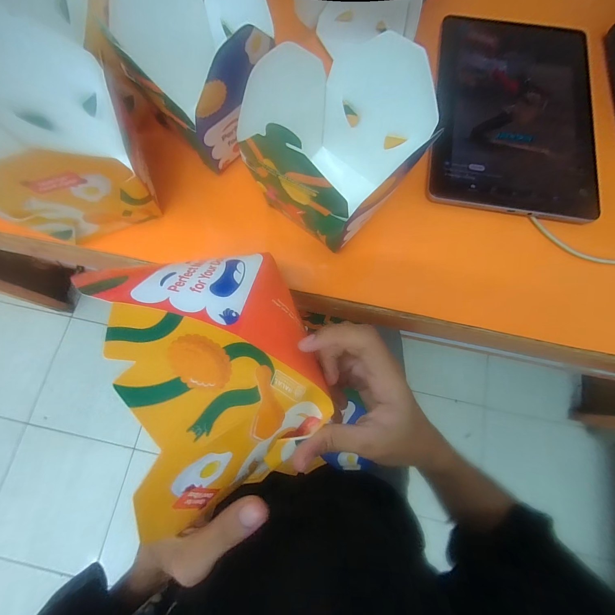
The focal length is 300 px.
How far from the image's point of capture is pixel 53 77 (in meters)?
0.253

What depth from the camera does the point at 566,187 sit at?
0.994 ft

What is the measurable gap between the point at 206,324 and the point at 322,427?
102 millimetres

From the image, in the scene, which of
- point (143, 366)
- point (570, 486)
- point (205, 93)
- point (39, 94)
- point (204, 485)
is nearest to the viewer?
point (143, 366)

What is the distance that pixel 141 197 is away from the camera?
261 mm

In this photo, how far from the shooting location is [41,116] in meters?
0.260

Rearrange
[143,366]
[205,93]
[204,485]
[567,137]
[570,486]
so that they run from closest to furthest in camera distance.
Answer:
[143,366] → [204,485] → [205,93] → [567,137] → [570,486]

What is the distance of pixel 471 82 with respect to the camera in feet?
1.102

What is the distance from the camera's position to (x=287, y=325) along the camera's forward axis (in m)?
0.206

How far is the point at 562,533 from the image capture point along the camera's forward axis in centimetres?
103.4

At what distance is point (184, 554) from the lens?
163mm

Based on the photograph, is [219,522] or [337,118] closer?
[219,522]

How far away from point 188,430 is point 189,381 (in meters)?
0.023

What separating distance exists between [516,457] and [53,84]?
58.14 inches

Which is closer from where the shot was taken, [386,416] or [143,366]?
[143,366]

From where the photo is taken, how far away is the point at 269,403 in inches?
6.68

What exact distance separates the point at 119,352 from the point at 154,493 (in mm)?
68

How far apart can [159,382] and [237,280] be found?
0.275ft

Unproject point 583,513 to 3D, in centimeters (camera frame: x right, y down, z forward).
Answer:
(92.7, 69.8, 101.1)

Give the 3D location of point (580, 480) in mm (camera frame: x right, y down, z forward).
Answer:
(918, 586, 1013)

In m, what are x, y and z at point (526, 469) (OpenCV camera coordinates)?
(0.785, 0.586, 1.076)

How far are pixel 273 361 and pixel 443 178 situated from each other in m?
0.262

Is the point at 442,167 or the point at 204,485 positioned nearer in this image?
the point at 204,485
